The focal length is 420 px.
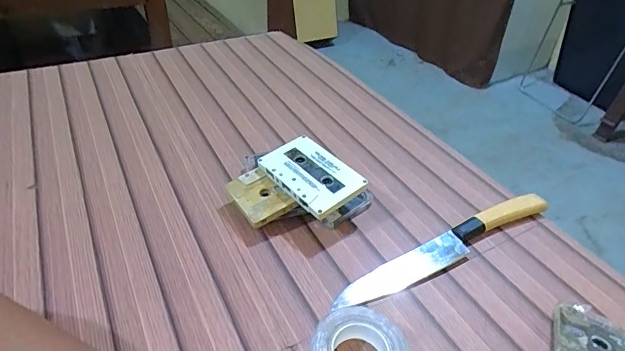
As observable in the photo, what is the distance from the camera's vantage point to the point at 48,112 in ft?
1.83

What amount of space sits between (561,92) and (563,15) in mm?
409

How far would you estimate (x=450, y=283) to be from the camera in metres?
0.37

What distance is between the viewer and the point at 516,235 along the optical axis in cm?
41.8

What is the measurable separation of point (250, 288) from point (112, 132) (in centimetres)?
31.6

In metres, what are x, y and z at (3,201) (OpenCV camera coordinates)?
(-0.318, 0.026, 0.435)

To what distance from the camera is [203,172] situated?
482 mm

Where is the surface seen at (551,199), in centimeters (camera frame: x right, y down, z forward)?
(89.6, 9.0, 158.5)

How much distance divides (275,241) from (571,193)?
5.356 feet

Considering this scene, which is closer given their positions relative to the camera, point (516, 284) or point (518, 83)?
point (516, 284)

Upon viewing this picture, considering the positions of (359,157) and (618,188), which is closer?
(359,157)

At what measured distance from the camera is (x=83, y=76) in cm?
64.2

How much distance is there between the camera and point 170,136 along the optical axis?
1.783 feet

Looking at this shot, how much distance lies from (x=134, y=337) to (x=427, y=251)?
0.846 ft

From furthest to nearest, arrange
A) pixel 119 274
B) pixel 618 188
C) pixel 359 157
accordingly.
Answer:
pixel 618 188 > pixel 359 157 > pixel 119 274

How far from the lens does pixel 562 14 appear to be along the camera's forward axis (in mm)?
2275

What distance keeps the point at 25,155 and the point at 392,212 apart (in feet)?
1.40

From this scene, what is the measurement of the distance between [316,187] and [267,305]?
0.392 ft

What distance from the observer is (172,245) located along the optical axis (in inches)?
15.52

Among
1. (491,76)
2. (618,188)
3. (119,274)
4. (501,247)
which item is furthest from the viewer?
(491,76)

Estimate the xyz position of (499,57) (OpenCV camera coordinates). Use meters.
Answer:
(1.010, -0.640, 2.283)

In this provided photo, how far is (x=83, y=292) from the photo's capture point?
35.6cm
